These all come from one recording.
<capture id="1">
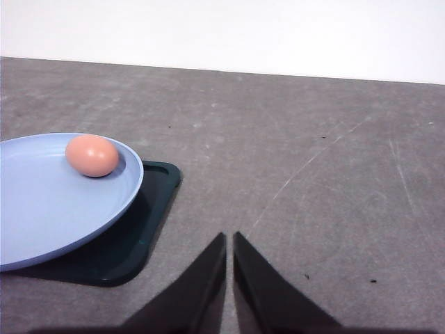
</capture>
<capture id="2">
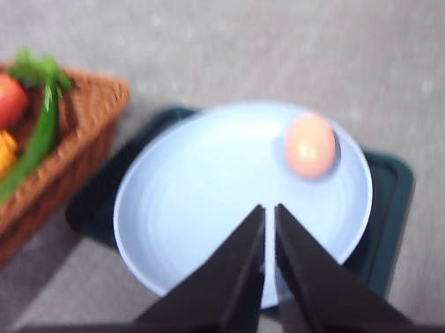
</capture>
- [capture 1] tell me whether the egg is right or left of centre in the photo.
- Left
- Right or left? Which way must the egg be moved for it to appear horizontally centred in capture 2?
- Left
